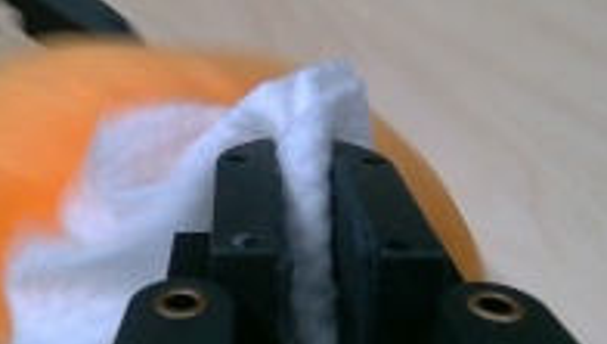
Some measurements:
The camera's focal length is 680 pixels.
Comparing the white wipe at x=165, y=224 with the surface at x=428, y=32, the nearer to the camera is the white wipe at x=165, y=224.
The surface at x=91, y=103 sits 11.8 centimetres from the camera.
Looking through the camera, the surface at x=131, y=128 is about 11.0 centimetres away.
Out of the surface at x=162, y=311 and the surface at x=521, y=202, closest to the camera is the surface at x=162, y=311.
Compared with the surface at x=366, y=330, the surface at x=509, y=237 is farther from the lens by 13.9 centimetres.
